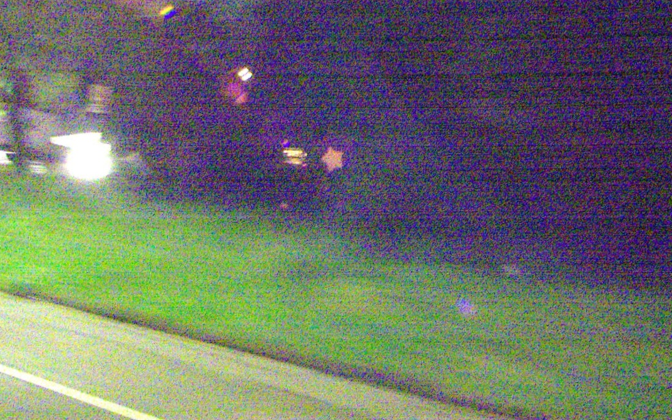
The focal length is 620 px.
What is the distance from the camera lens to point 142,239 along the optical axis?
31.0 ft

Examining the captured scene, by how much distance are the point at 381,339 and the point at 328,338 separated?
557 mm

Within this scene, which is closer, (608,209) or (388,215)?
(388,215)

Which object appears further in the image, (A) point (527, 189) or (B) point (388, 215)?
(A) point (527, 189)

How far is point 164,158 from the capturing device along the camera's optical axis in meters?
15.3

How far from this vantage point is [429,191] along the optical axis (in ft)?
36.6

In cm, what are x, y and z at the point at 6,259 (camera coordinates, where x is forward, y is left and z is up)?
(877, 453, -67)

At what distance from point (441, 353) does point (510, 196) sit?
381 inches

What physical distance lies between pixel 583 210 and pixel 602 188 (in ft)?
2.53

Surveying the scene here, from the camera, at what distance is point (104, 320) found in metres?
6.88

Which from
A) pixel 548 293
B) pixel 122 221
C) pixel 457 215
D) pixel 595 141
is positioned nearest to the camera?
pixel 548 293

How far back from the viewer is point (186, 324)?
6399mm

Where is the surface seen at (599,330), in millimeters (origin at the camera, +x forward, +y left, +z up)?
(5702, -2511, -1106)

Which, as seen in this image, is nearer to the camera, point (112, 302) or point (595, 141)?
point (112, 302)

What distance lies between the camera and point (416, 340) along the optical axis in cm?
548

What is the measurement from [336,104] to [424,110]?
7.75 feet

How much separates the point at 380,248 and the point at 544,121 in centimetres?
305

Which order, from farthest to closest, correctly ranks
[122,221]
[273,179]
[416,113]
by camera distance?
[273,179]
[416,113]
[122,221]

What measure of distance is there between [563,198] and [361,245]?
622 centimetres

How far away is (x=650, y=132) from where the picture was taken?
8.40 meters

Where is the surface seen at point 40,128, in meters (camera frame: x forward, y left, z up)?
(60.50, 27.80, 7.34)

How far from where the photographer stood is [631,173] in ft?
46.5

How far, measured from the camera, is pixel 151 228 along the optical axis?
32.3 feet
